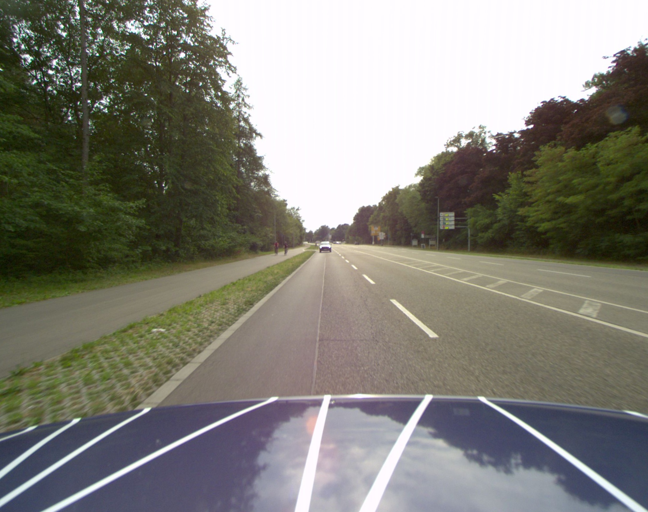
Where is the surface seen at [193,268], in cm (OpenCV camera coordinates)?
(-784, 72, 1825)

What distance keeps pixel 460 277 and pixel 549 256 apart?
18528 millimetres

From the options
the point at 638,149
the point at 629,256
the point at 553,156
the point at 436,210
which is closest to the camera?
the point at 638,149

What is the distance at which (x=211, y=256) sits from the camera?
23.9 metres

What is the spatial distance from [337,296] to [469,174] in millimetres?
38918

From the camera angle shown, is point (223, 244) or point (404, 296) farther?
point (223, 244)

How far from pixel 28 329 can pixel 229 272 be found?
10.9 meters

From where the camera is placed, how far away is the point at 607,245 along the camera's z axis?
19201 millimetres

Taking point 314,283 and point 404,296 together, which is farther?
point 314,283

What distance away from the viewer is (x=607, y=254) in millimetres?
19129

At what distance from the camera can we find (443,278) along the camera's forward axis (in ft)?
40.6

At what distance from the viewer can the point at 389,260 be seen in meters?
23.1

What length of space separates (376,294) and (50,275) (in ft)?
42.8

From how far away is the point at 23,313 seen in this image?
287 inches

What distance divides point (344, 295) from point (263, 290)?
10.4ft

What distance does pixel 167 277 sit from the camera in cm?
1438

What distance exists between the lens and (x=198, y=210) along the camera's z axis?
19.0 metres

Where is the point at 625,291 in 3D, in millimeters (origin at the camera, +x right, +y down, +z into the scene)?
(8820, 1019, 8692)

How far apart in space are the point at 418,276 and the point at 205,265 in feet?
46.0

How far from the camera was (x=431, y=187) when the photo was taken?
48.8 m

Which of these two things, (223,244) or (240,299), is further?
(223,244)

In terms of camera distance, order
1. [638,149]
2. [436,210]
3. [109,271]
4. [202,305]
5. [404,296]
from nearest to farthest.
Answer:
1. [202,305]
2. [404,296]
3. [109,271]
4. [638,149]
5. [436,210]

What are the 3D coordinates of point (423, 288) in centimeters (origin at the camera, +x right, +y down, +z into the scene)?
(325, 107, 983)
